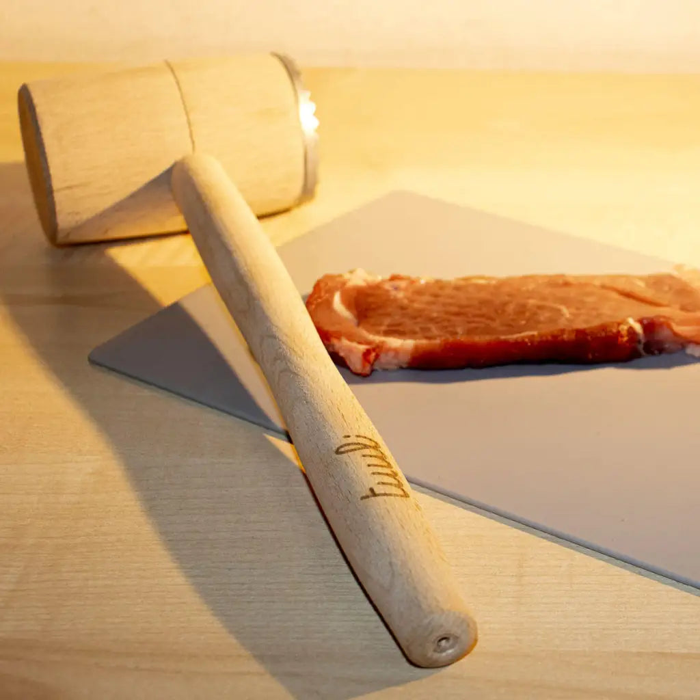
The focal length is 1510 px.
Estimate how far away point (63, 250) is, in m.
0.711
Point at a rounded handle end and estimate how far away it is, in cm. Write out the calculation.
Location: (442, 640)
Edges: (407, 657), (476, 623)
Size in pixels = sqrt((476 - 407)**2 + (657 - 623)**2) = 77 px
True size ~ 2.2 cm
Depth = focal length * true size / size in pixels = 1510 * 2.2 / 77 = 43.1 cm
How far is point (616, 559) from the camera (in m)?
0.495
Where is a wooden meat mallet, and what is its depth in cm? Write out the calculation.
Location: (271, 342)
Edges: (94, 77), (468, 648)
Size in pixels = sqrt((468 - 94)**2 + (648 - 77)**2) = 683 px
True size ~ 23.3 cm
Depth = focal length * true size / size in pixels = 1510 * 23.3 / 683 = 51.5 cm
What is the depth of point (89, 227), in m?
0.686
